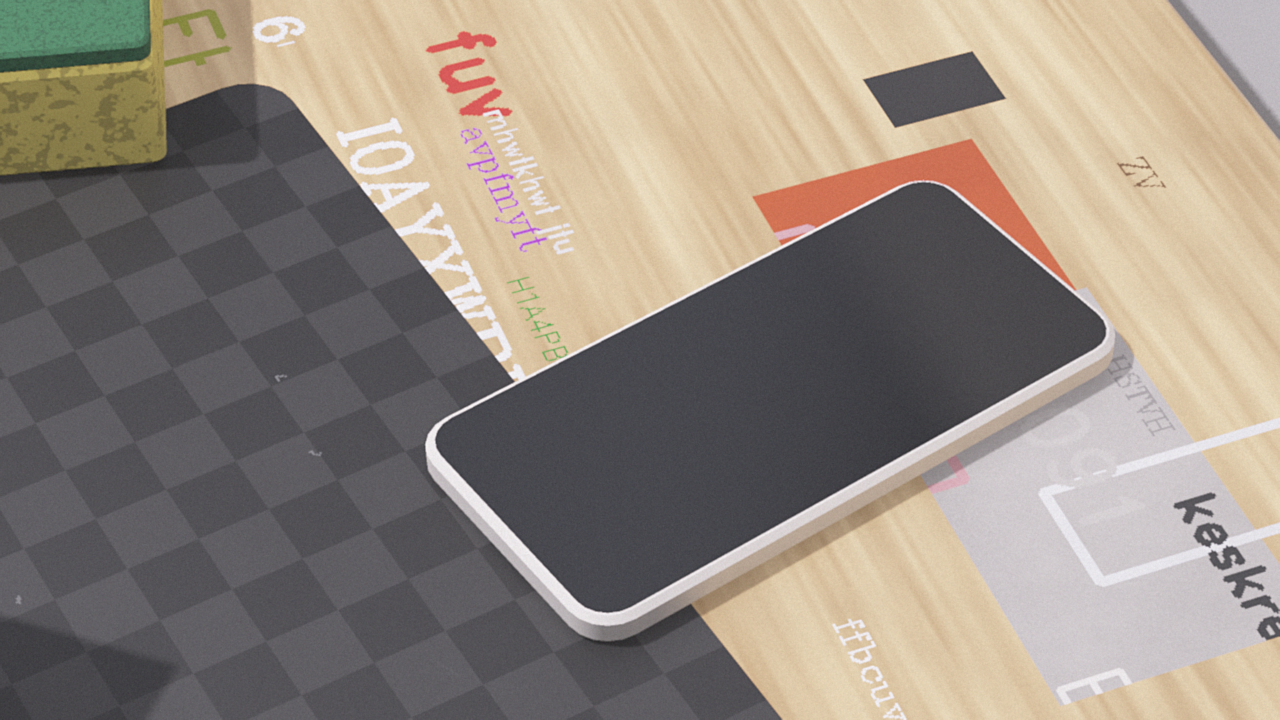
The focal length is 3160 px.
Input: Quick one: depth of the phone at <765, 407>?
Output: I'd estimate 0.696 m.
Input: What is the distance between the camera and pixel <803, 466>?
Output: Estimated at 0.684 m.
Input: Distance between pixel <113, 572> and the phone at <765, 407> please
Output: Approximately 0.146 m.
Input: Checking: how far is pixel <186, 214> from pixel <1055, 357>?
Output: Somewhere around 0.210 m.
Input: What's the z-distance of pixel <777, 85> from the camera?
Output: Looks like 0.787 m.
Input: If I'm looking through this camera, how far away is pixel <936, 406>?
Output: 0.696 m or so.
Input: How far is pixel <186, 214> from me, looking through this camera?
Output: Depth: 0.755 m.
Input: Let me know the depth of pixel <1055, 357>.
Output: Depth: 0.707 m.
